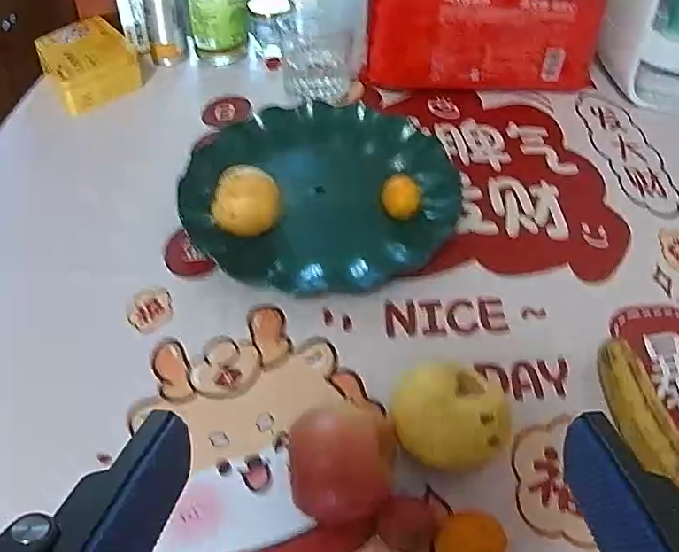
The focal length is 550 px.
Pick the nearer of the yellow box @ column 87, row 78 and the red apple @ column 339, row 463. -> red apple
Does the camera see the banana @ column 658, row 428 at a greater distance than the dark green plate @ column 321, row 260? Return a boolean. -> false
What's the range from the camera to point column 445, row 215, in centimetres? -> 43.0
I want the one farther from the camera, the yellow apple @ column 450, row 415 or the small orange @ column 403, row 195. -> small orange
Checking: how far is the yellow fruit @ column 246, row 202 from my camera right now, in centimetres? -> 40.5
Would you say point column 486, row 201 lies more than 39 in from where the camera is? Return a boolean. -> false
